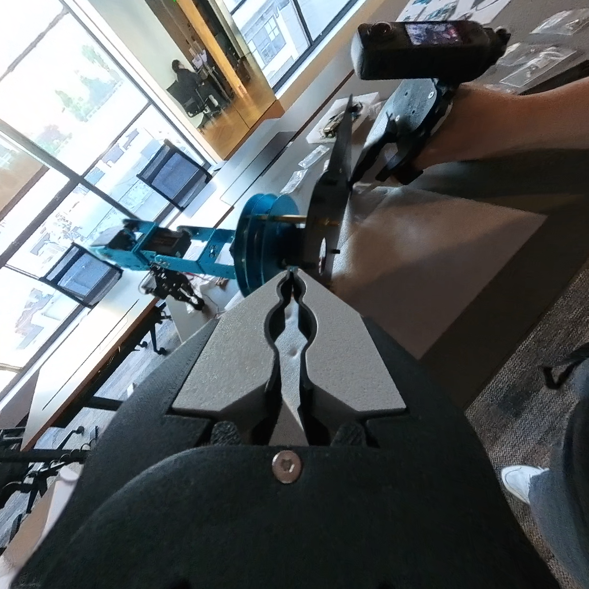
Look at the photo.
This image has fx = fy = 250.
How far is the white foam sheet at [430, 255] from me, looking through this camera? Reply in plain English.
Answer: Roughly 0.28 metres.
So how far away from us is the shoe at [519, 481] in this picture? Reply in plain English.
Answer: Its depth is about 0.79 metres.
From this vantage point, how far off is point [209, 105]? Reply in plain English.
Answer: It's roughly 2.67 metres from the lens.
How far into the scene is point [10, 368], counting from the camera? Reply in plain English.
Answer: Looks like 3.07 metres.
